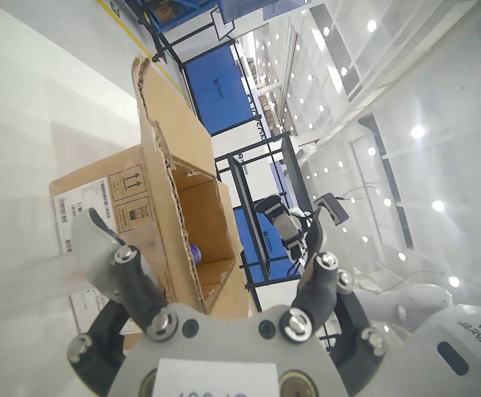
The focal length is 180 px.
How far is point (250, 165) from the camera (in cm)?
327.7
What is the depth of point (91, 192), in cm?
22.1
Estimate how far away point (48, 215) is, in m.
0.22
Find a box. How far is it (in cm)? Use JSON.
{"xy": [158, 192], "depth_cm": 19.6}
